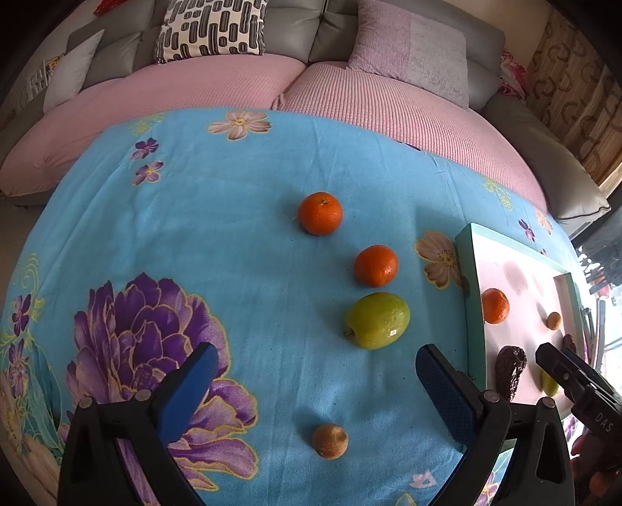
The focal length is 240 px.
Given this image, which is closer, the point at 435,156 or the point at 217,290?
the point at 217,290

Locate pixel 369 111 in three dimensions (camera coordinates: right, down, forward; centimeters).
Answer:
(10.1, -30.1, 35.8)

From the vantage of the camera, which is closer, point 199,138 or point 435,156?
point 199,138

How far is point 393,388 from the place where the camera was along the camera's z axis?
0.159m

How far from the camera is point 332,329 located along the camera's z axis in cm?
17.3

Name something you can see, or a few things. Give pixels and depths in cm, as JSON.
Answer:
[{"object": "small tan round fruit", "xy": [330, 441], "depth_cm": 12.2}, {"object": "green oval fruit", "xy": [377, 320], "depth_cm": 14.9}]

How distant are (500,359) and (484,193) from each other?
10.59 inches

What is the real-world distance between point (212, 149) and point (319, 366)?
260mm

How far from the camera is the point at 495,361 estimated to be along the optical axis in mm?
176

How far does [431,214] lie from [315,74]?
1.671 ft

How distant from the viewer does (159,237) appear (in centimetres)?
18.0

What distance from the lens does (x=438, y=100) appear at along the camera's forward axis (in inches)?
18.29

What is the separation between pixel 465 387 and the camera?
0.069 metres

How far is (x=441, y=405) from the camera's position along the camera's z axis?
78 mm

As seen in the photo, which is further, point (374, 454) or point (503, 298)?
point (503, 298)

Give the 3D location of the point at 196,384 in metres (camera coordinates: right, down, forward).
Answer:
(-0.048, 0.045, 0.081)

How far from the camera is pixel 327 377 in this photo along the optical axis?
15.6 centimetres

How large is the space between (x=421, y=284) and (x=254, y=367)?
15.9 centimetres
